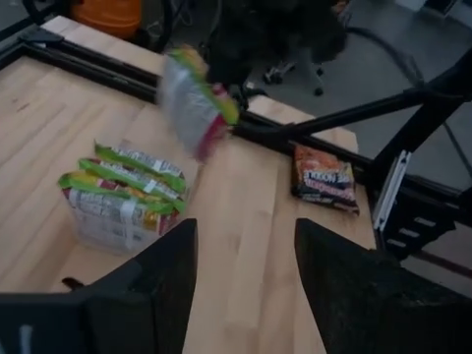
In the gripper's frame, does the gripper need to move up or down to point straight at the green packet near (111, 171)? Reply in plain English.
To aim directly at the green packet near (111, 171), the end effector must shift, in its own frame, down.

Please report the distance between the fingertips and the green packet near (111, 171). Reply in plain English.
The distance separating the green packet near (111, 171) from the fingertips is 10.1 in.

